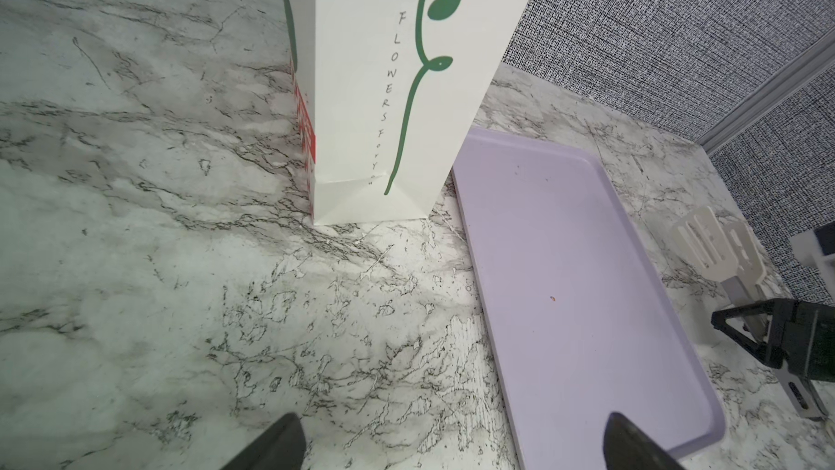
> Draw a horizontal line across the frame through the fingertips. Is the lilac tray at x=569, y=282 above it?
Yes.
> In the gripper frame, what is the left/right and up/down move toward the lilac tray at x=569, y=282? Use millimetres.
The sideways and vertical offset from the gripper's axis to the lilac tray at x=569, y=282 is 138 millimetres right and 96 millimetres down.
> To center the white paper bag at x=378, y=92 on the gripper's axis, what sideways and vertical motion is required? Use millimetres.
The sideways and vertical offset from the gripper's axis to the white paper bag at x=378, y=92 is 41 millimetres left and 86 millimetres up.
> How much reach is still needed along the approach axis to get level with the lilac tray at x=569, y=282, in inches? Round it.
The lilac tray at x=569, y=282 lies ahead of the gripper tips, along the gripper axis, by 9 inches.
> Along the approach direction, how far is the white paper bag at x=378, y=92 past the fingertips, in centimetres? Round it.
The forward offset of the white paper bag at x=378, y=92 from the gripper's fingertips along the approach axis is 15 centimetres.
